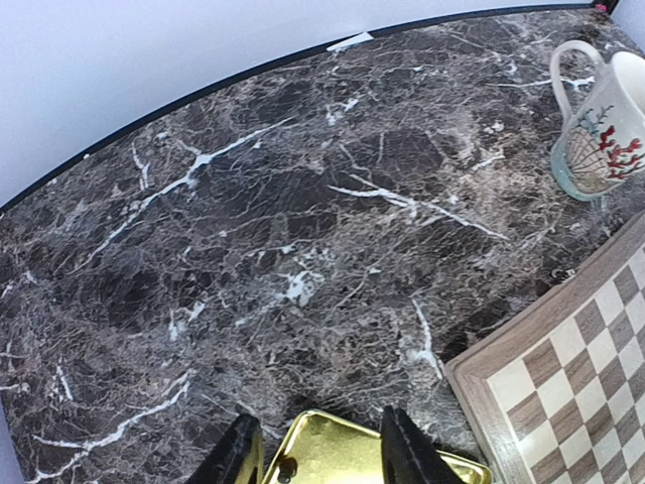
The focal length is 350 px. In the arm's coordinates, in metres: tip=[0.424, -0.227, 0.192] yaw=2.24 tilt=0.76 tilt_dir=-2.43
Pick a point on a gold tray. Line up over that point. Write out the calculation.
Gold tray: at (330, 449)
Spot straight below the gripper: (330, 387)
Error right in the image ≈ -0.001 m
Error up in the image ≈ -0.051 m
Image right, in the arm's axes = (cos(yaw), sin(yaw)) = (cos(2.24), sin(2.24)) = (-0.620, 0.784)
Image up, in the arm's axes = (-sin(yaw), cos(yaw)) = (-0.784, -0.620)
Move = error right × image right + error up × image up = -0.001 × (-0.620, 0.784) + (-0.051) × (-0.784, -0.620) = (0.041, 0.031) m
Goal = tip + move = (0.424, -0.227) + (0.041, 0.031) = (0.465, -0.196) m
Length of the move = √(0.041² + 0.031²) = 0.051 m
Lined up before moving (within 0.02 m)? 0.051 ≥ 0.02, so no
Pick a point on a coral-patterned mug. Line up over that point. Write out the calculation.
Coral-patterned mug: at (599, 151)
Spot straight below the gripper: (330, 387)
Error right in the image ≈ 0.237 m
Error up in the image ≈ 0.164 m
Image right, in the arm's axes = (cos(yaw), sin(yaw)) = (cos(2.24), sin(2.24)) = (-0.620, 0.784)
Image up, in the arm's axes = (-sin(yaw), cos(yaw)) = (-0.784, -0.620)
Move = error right × image right + error up × image up = 0.237 × (-0.620, 0.784) + 0.164 × (-0.784, -0.620) = (-0.276, 0.084) m
Goal = tip + move = (0.424, -0.227) + (-0.276, 0.084) = (0.148, -0.143) m
Length of the move = √((-0.276)² + 0.084²) = 0.288 m
Lined up before moving (within 0.02 m)? 0.288 ≥ 0.02, so no
